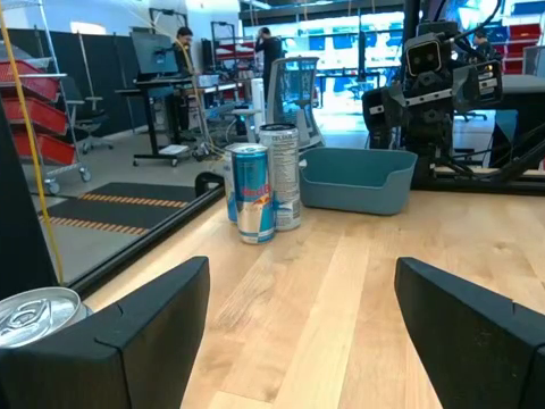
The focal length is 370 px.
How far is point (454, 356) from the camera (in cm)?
8.4
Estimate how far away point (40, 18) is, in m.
3.781
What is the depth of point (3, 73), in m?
3.019
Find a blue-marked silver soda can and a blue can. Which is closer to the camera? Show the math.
Blue-marked silver soda can: pixel (42, 310), depth ≈ 20.4 cm
Blue can: pixel (249, 153), depth ≈ 52.5 cm
Comparison: 20.4 < 52.5
Answer: blue-marked silver soda can
